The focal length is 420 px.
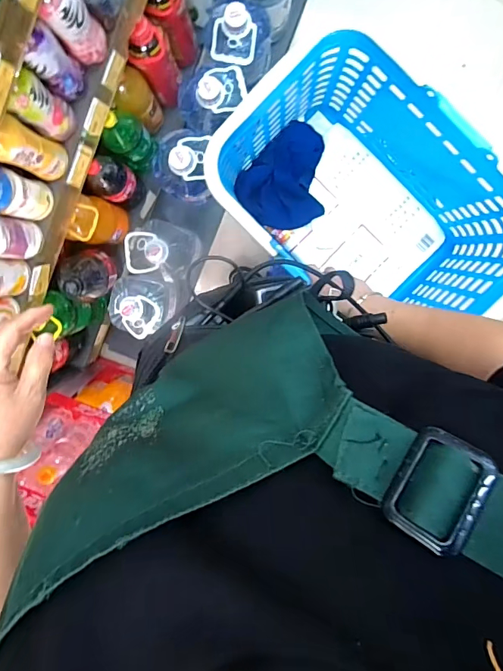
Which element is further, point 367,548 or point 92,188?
point 92,188

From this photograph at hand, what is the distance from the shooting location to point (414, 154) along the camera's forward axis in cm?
69.8

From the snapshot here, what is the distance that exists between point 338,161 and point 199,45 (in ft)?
1.677

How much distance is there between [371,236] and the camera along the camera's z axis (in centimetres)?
76.5

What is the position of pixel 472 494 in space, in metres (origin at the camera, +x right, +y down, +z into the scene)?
(0.079, 0.056, 0.158)

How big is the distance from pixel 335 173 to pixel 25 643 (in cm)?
74.1

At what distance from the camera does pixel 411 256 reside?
29.79 inches

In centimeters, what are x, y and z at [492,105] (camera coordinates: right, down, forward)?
(68.3, -65.7, 116.7)

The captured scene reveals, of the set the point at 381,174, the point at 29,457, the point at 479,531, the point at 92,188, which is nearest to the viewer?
the point at 479,531

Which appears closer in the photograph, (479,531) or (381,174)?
(479,531)

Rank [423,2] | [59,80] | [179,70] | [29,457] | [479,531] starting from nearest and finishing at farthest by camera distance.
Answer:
[479,531] < [29,457] < [59,80] < [179,70] < [423,2]

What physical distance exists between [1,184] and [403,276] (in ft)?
2.182

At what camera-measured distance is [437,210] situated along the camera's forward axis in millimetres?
728

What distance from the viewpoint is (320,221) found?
0.755 m

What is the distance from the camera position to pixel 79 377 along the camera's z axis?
108.5 cm

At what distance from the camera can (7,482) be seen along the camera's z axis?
342 mm

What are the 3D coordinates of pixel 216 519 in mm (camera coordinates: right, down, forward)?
(-16, 79, 192)

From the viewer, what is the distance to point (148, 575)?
187 mm

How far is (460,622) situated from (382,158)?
28.90 inches

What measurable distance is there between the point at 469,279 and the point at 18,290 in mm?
740

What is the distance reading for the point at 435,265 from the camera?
0.755m

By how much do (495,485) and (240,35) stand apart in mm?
979

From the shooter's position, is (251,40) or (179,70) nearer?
(251,40)
